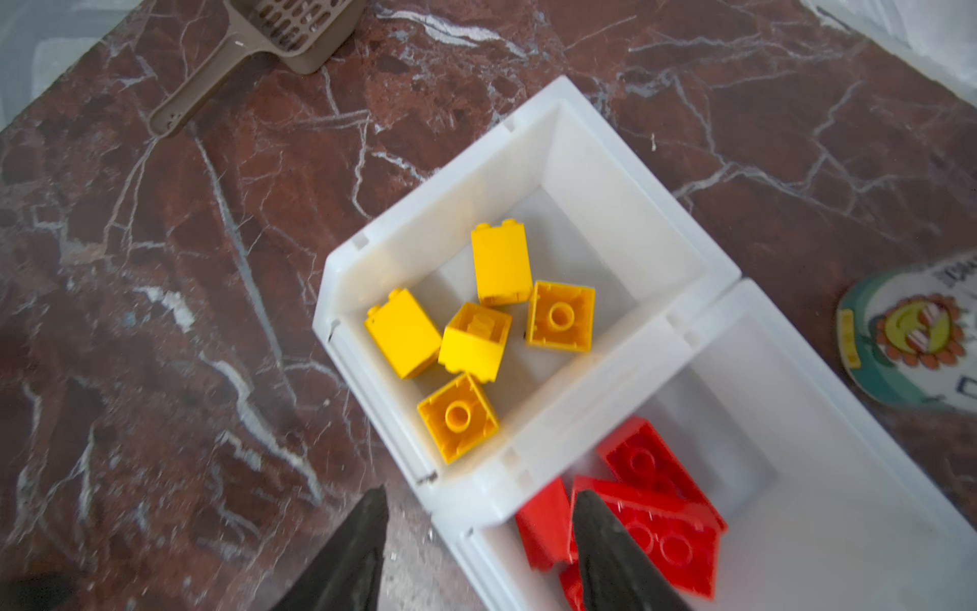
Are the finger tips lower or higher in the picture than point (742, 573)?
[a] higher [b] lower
[a] higher
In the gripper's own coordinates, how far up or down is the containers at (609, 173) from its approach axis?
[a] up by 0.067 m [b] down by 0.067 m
[a] up by 0.067 m
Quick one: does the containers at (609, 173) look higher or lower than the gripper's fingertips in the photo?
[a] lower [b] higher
[b] higher
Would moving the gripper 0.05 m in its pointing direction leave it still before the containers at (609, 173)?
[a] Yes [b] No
[a] Yes
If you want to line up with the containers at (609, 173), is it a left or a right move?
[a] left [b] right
[b] right
